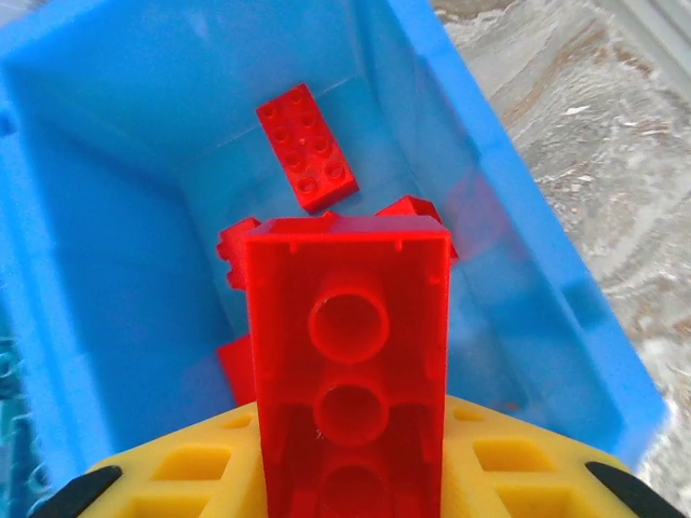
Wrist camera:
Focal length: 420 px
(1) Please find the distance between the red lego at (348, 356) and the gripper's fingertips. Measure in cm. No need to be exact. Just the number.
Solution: 4
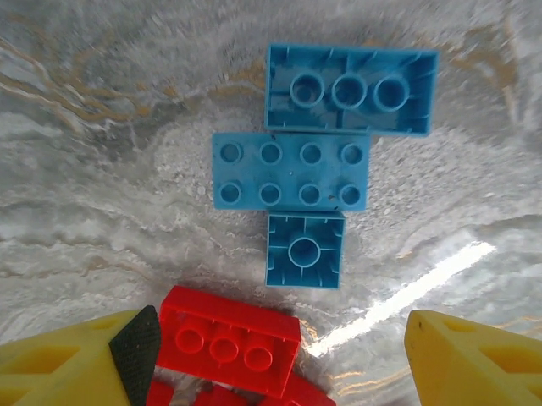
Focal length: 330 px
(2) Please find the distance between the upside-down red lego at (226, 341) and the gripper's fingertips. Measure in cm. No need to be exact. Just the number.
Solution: 7
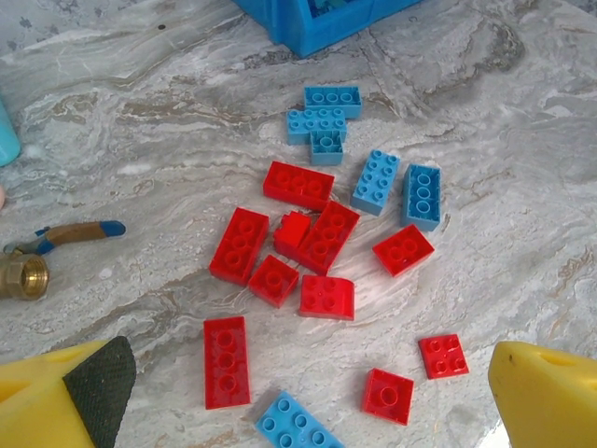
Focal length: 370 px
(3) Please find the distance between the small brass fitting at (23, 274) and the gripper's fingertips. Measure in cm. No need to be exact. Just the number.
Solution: 30
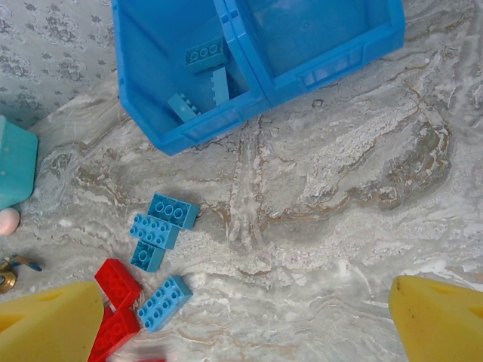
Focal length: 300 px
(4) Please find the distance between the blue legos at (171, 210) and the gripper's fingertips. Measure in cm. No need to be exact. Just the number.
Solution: 31
